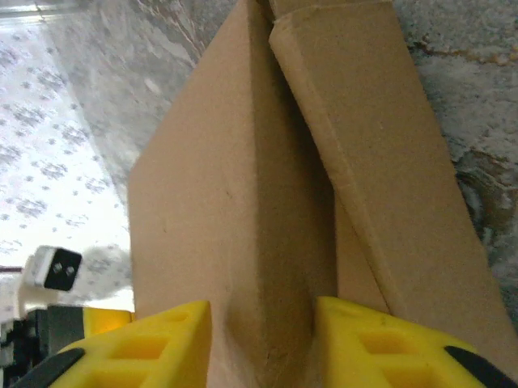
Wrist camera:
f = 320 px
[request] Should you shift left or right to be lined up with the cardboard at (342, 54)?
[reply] right
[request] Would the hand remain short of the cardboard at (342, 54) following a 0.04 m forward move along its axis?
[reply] no
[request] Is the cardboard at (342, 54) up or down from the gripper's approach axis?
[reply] up
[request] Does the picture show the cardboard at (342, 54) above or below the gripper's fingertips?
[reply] above
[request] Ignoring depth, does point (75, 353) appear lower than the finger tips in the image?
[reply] yes
